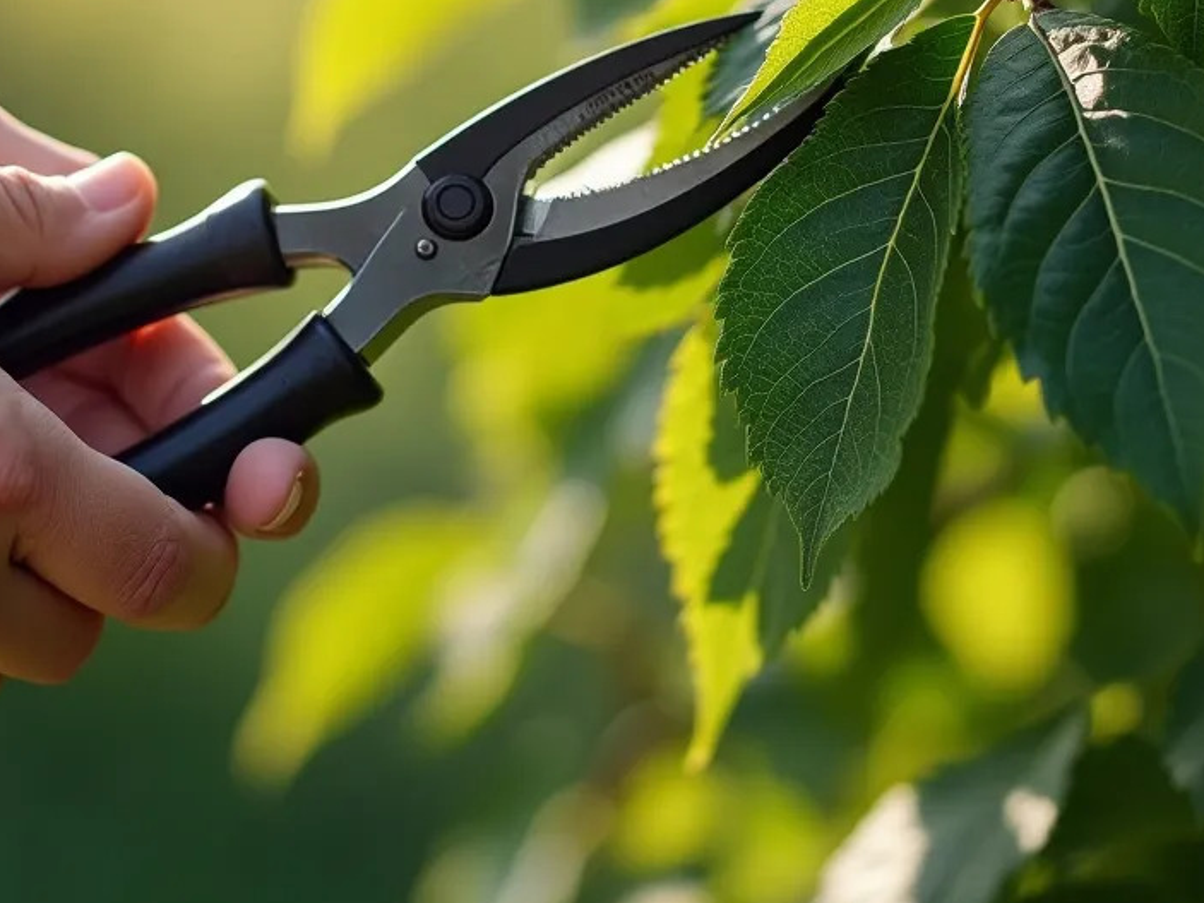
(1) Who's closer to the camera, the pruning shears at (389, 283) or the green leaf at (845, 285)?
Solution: The green leaf
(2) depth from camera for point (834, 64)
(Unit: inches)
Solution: 15.0 in
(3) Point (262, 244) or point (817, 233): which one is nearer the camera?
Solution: Point (817, 233)
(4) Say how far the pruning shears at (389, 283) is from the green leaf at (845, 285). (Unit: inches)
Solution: 4.5 in
